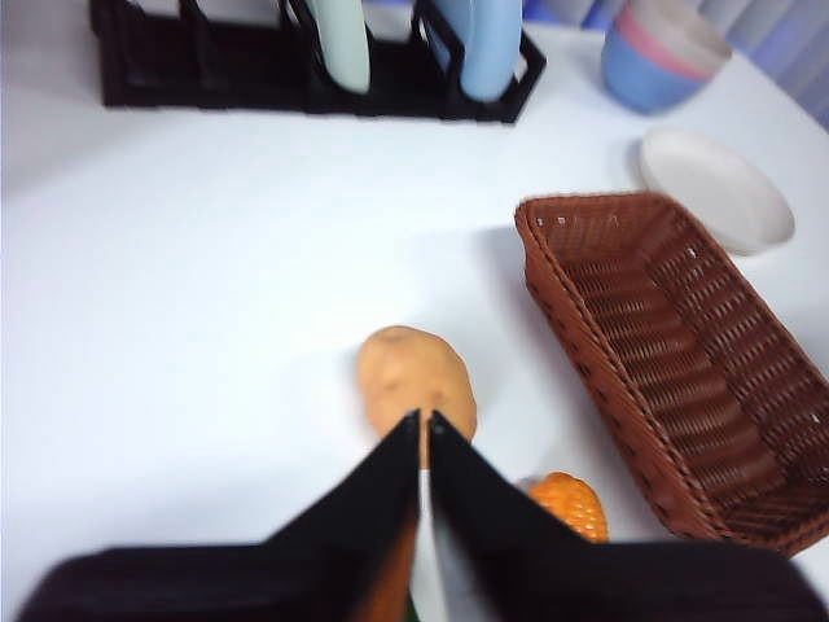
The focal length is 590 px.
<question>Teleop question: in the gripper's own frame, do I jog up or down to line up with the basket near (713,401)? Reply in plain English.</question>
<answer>In the gripper's own frame, pointing straight at the basket near (713,401) requires the gripper to move down.</answer>
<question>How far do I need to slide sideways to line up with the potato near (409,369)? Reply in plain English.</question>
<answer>The lateral move that lines the hand up with the potato near (409,369) is 0.8cm to the left.</answer>
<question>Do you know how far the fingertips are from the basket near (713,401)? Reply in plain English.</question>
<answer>Distance from the claw tips to the basket near (713,401) is estimated at 40.3cm.</answer>
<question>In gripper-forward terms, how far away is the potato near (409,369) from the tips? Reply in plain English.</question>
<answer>The fingertips would come level with the potato near (409,369) after a forward move of 18.5cm.</answer>
